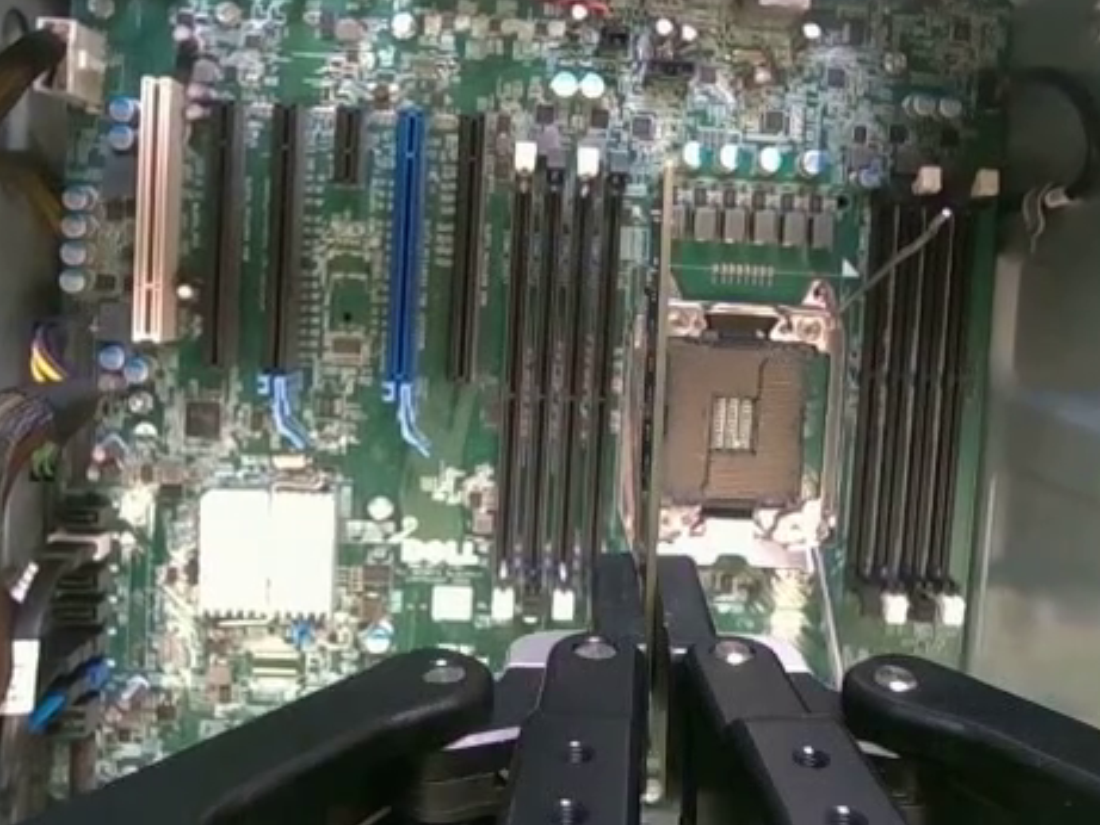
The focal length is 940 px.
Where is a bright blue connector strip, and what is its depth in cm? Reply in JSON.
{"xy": [402, 358], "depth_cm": 31.2}
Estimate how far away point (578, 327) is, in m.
0.319
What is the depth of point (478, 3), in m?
0.314
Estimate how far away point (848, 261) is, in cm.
32.8
